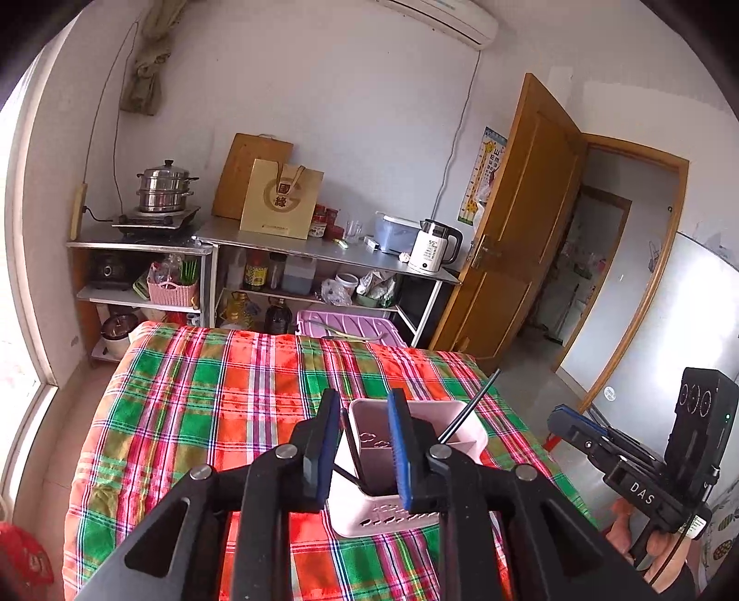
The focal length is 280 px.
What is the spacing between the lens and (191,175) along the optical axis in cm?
109.3

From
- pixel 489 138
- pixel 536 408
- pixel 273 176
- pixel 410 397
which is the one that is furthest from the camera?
pixel 536 408

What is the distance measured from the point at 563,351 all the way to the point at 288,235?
2849 millimetres

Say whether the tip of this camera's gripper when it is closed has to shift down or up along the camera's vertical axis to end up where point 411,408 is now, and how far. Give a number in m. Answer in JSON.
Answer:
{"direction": "down", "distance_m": 0.058}

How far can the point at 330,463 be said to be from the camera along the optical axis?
8.0 cm

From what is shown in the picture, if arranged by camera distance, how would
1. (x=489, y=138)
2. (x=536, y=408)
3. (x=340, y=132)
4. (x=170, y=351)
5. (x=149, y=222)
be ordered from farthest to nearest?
(x=536, y=408)
(x=489, y=138)
(x=340, y=132)
(x=149, y=222)
(x=170, y=351)

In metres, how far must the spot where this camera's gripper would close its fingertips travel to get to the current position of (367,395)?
0.37

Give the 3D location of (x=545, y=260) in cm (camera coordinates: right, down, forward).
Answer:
(119.0, -41.9, 158.1)

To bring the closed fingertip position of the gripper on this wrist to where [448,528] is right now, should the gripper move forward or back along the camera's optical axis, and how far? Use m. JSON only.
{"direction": "back", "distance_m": 0.078}

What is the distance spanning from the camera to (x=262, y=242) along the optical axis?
1.03 metres

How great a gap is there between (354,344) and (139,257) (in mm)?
1078

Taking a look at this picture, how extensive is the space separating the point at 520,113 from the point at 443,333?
1263mm

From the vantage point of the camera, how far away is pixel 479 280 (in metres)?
1.41

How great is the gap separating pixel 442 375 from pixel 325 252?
29.45 inches

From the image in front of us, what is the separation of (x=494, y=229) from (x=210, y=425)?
4.600 ft

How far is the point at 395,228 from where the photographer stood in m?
1.36

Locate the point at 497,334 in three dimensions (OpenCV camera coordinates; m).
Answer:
(0.876, 0.069, 1.761)

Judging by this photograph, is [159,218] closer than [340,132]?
Yes

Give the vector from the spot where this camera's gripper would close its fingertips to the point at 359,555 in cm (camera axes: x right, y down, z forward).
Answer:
(-0.7, 22.2, 10.7)

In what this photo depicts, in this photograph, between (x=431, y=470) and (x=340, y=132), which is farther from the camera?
(x=340, y=132)

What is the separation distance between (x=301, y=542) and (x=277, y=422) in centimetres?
18.0

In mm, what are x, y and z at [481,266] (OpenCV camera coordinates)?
(589, -296, 1357)

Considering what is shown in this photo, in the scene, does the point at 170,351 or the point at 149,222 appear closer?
the point at 170,351

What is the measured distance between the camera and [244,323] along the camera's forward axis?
1411 mm

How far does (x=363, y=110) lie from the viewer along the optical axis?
1.18m

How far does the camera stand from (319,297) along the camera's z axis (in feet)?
4.95

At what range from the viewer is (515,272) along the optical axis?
1503 millimetres
